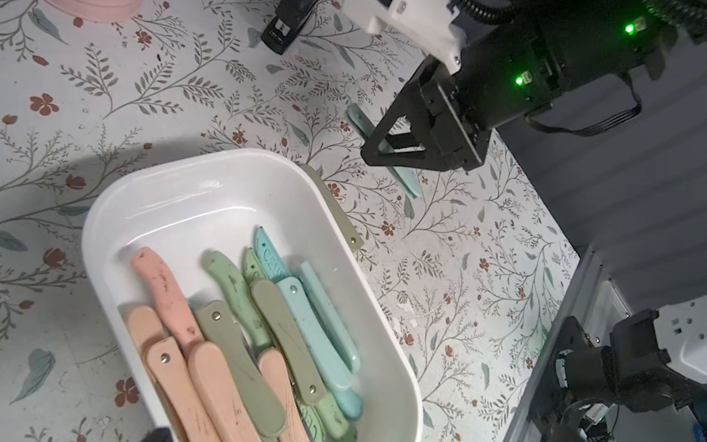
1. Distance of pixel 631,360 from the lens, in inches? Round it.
Approx. 16 inches
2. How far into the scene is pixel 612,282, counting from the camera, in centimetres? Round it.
Approx. 71 centimetres
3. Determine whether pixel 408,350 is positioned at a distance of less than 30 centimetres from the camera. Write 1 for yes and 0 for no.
0
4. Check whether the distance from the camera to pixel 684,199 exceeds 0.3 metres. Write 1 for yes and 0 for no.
1
